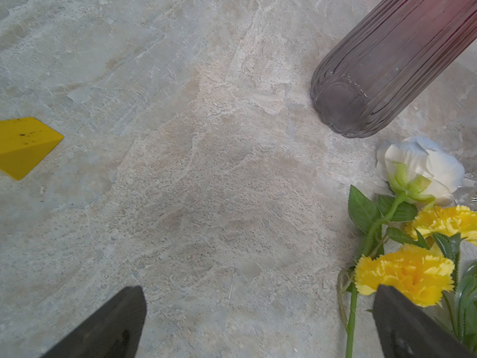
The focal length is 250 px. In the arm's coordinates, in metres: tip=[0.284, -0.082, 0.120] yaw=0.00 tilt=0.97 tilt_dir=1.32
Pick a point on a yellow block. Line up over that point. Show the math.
Yellow block: pixel (13, 143)
Where the gripper would land: (209, 288)
Gap right in the picture: about -0.140 m
Gap up in the picture: about 0.081 m
Picture right, in the arm's axes = (cos(yaw), sin(yaw)) = (cos(0.00), sin(0.00)) = (1.000, 0.000)
Picture up, in the arm's axes = (-sin(yaw), cos(yaw)) = (0.000, 1.000)
Move = gap right * picture right + gap up * picture up = -0.140 * (1.000, 0.000) + 0.081 * (0.000, 1.000) = (-0.140, 0.081) m
New position = tip + move = (0.284, -0.082) + (-0.140, 0.081) = (0.144, -0.001) m
Length of the move = sqrt((-0.140)^2 + 0.081^2) = 0.162 m
Lined up already (within 0.02 m)? 0.162 >= 0.02, so no
